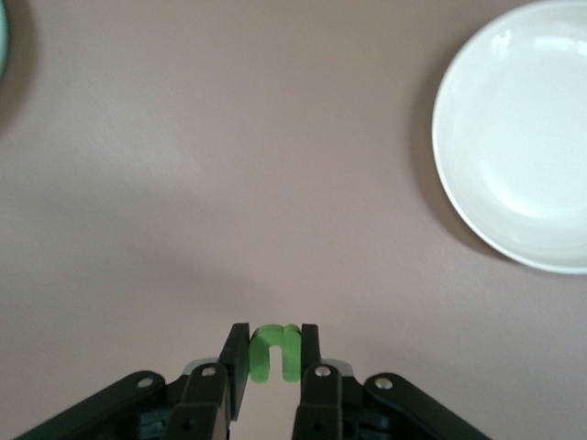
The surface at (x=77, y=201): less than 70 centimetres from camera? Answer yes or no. Yes.
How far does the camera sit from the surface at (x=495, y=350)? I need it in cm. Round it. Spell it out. Twenty-eight centimetres.
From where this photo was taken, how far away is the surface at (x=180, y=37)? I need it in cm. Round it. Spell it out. Twenty-nine centimetres.
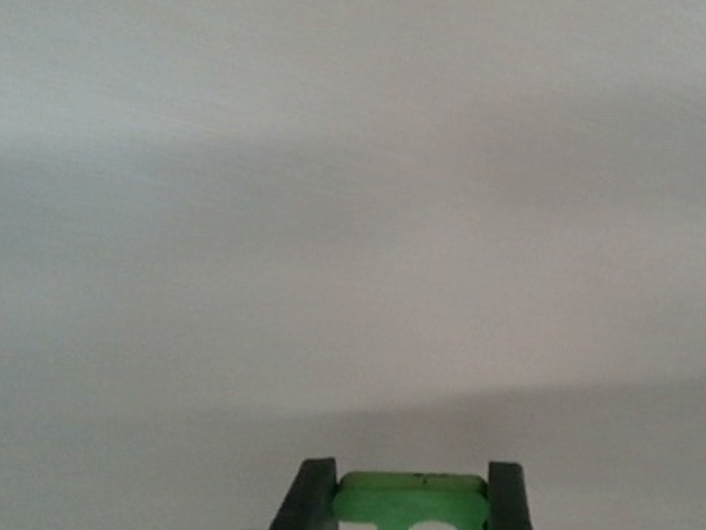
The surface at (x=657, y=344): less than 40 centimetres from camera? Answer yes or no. Yes.
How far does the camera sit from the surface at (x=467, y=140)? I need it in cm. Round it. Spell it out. Nineteen centimetres.
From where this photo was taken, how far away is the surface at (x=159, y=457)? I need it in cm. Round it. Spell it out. Twenty-two centimetres.
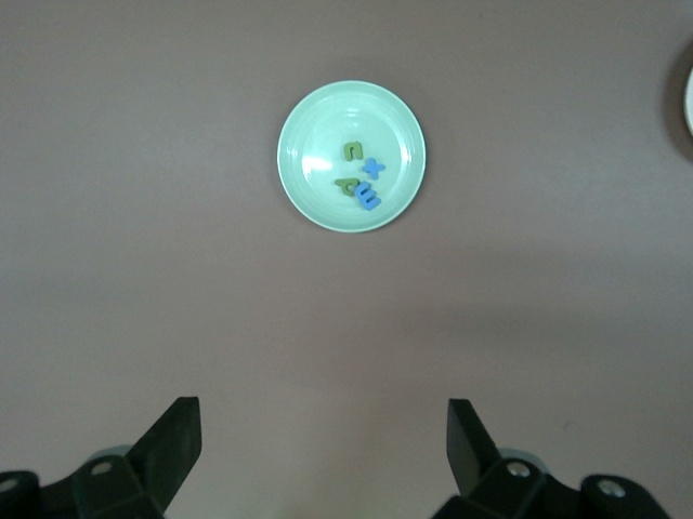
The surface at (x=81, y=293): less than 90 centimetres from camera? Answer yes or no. Yes.
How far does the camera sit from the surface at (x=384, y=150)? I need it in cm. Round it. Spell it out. Fifty-eight centimetres.
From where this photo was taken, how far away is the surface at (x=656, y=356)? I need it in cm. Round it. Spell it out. Sixty-two centimetres.
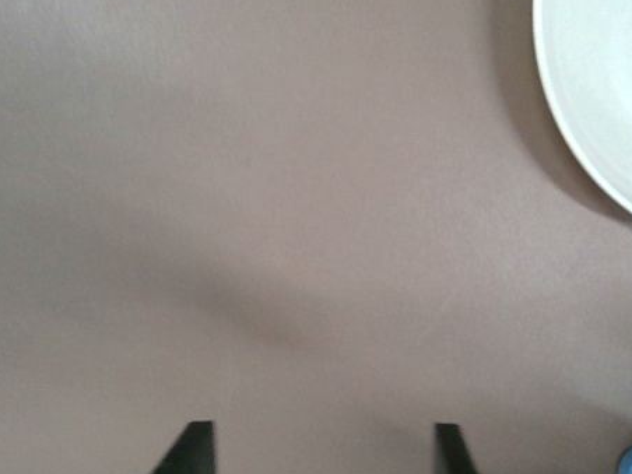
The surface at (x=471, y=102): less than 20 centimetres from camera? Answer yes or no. No.
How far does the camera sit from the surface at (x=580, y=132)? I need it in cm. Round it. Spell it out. Twenty-two centimetres.
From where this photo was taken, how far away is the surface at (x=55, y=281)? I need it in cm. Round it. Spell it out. Twenty-five centimetres.
